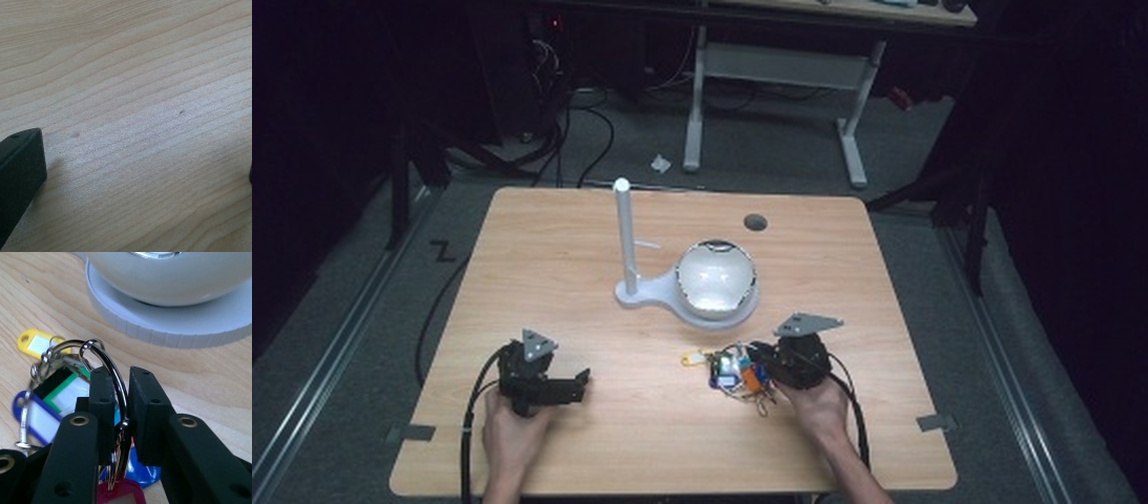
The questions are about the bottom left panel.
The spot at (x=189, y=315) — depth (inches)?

6.9 inches

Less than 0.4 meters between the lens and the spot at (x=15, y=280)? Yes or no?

yes

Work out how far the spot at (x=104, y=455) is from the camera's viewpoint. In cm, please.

8.2 centimeters

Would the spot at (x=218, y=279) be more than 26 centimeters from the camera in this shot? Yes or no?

no

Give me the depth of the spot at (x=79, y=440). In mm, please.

62 millimeters

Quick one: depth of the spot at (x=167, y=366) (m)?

0.169 meters

